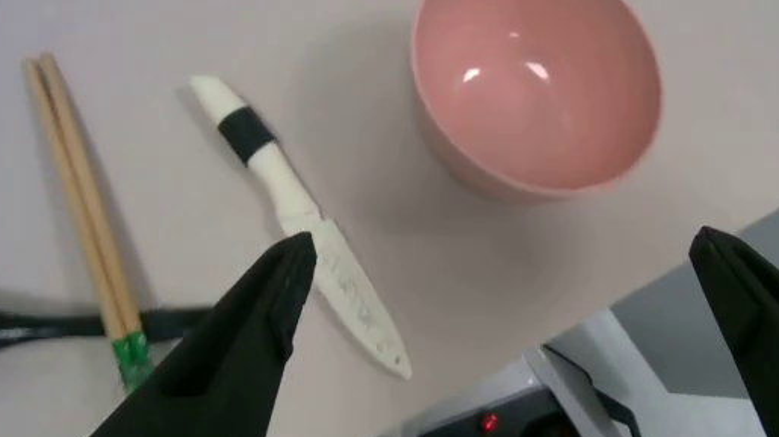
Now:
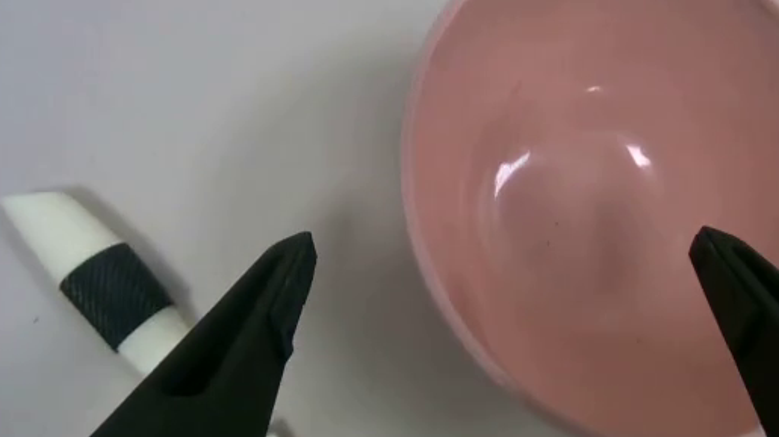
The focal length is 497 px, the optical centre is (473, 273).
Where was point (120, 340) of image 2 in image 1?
[248, 158]
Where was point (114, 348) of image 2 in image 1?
[245, 163]
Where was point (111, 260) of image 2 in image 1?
[242, 115]
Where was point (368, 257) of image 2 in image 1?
[383, 130]
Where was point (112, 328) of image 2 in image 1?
[244, 152]
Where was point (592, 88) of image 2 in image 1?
[513, 34]
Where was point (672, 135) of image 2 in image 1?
[560, 61]
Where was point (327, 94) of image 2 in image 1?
[358, 38]
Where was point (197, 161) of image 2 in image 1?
[284, 70]
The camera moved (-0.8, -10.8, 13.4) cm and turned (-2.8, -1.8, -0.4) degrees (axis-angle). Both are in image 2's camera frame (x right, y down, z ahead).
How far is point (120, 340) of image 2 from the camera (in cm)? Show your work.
Same point in image 1: (248, 158)
Lens distortion: small
Without the rotation = (248, 158) rotated by (2.8, 1.8, 0.4) degrees = (265, 132)
Disparity in y = 132 − 340 = -208 px
Pixels from centre = 132 − 273 = -141 px
Depth = (focal length × move down − pixels from centre × move ahead) / disparity = (497 × (-10.8) − (-141) × 13.4) / (-208) = (-5367.6 − (-1889.4)) / (-208) = -3478.2 / (-208) = 16.7 cm
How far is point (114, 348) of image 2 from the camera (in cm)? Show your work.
Same point in image 1: (245, 163)
Lens distortion: small
Without the rotation = (245, 163) rotated by (2.8, 1.8, 0.4) degrees = (262, 137)
Disparity in y = 137 − 348 = -211 px
Pixels from centre = 137 − 273 = -136 px
Depth = (focal length × move down − pixels from centre × move ahead) / disparity = (497 × (-10.8) − (-136) × 13.4) / (-211) = (-5367.6 − (-1822.4)) / (-211) = -3545.2 / (-211) = 16.8 cm
